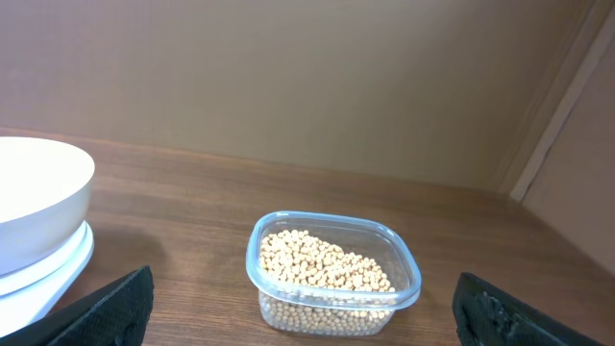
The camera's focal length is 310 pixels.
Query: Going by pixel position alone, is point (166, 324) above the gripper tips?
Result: No.
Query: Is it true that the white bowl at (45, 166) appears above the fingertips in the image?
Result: Yes.
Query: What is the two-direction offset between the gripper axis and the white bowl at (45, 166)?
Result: Move the gripper 27.5 centimetres left and 5.9 centimetres down.
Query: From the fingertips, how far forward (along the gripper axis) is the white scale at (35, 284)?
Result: 12.3 centimetres in the pointing direction.
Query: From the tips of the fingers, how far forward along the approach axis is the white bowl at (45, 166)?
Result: That'd be 22.5 centimetres.
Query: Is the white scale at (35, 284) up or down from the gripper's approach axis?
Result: Move down.
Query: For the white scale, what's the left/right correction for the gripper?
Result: That's 22.7 centimetres left.
